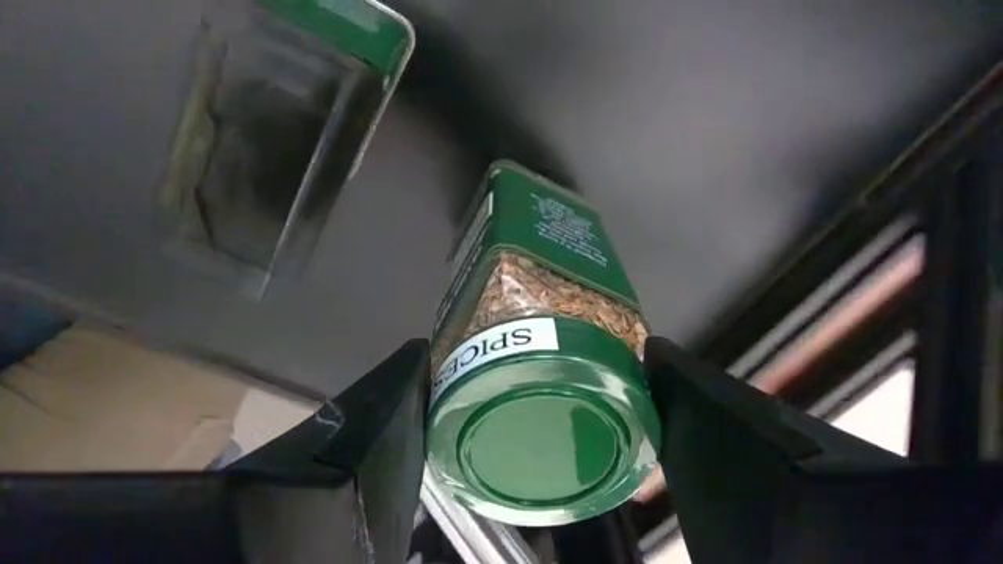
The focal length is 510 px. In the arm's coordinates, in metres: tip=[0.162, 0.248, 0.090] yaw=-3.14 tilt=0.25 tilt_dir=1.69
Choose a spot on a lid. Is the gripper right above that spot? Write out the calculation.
Lid: pixel (543, 445)
Spot straight below the gripper: (548, 364)
Gap right in the picture ≈ -0.003 m
Gap up in the picture ≈ 0.000 m
Picture right, in the arm's axes = (cos(yaw), sin(yaw)) = (cos(-3.14), sin(-3.14)) = (-1.000, -0.002)
Picture up, in the arm's axes = (-sin(yaw), cos(yaw)) = (0.002, -1.000)
Move = gap right · picture right + gap up · picture up = -0.003 · (-1.000, -0.002) + 0.000 · (0.002, -1.000) = (0.003, 0.000) m
Target = tip + move = (0.162, 0.248) + (0.003, 0.000) = (0.165, 0.248) m
Length of the move = √(0.003² + 0.000²) = 0.003 m
Lined up (within 0.02 m)? 0.003 < 0.02, so yes
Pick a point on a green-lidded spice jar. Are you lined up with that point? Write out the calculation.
Green-lidded spice jar: pixel (539, 345)
Spot straight below the gripper: (548, 364)
Gap right in the picture ≈ -0.004 m
Gap up in the picture ≈ 0.019 m
Picture right, in the arm's axes = (cos(yaw), sin(yaw)) = (cos(-3.14), sin(-3.14)) = (-1.000, -0.002)
Picture up, in the arm's axes = (-sin(yaw), cos(yaw)) = (0.002, -1.000)
Move = gap right · picture right + gap up · picture up = -0.004 · (-1.000, -0.002) + 0.019 · (0.002, -1.000) = (0.004, -0.019) m
Target = tip + move = (0.162, 0.248) + (0.004, -0.019) = (0.166, 0.229) m
Length of the move = √(0.004² + (-0.019)²) = 0.019 m
Lined up (within 0.02 m)? 0.019 < 0.02, so yes
